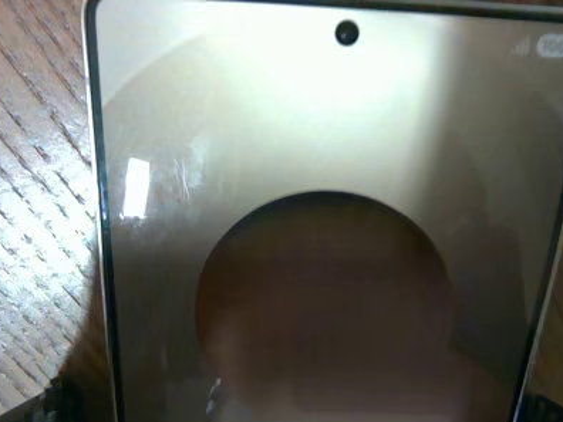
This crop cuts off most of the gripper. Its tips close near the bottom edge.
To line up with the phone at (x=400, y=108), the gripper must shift right.
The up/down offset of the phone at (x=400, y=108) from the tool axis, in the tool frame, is 2.4 in up.
